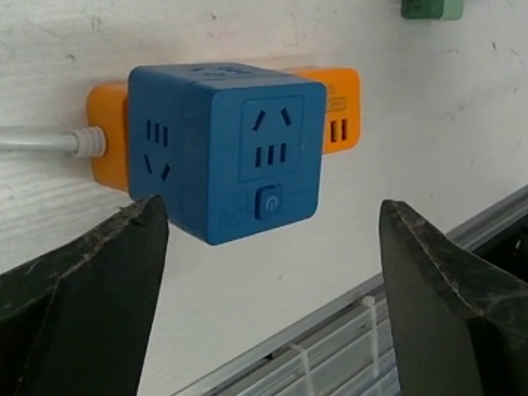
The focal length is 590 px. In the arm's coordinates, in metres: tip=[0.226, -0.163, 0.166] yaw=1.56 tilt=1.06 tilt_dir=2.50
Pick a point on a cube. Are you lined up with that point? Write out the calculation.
Cube: pixel (226, 149)
Going straight down, the gripper lands at: (33, 160)
Offset right in the image ≈ 0.032 m
Offset up in the image ≈ 0.009 m
Image right, in the arm's axes = (cos(yaw), sin(yaw)) = (cos(1.56), sin(1.56)) = (0.011, 1.000)
Image up, in the arm's axes = (-sin(yaw), cos(yaw)) = (-1.000, 0.011)
Move = offset right · image right + offset up · image up = 0.032 · (0.011, 1.000) + 0.009 · (-1.000, 0.011) = (-0.009, 0.032) m
Goal = tip + move = (0.226, -0.163) + (-0.009, 0.032) = (0.217, -0.131) m
Distance to move = √((-0.009)² + 0.032²) = 0.033 m
Lined up (within 0.02 m)? 0.033 ≥ 0.02, so no
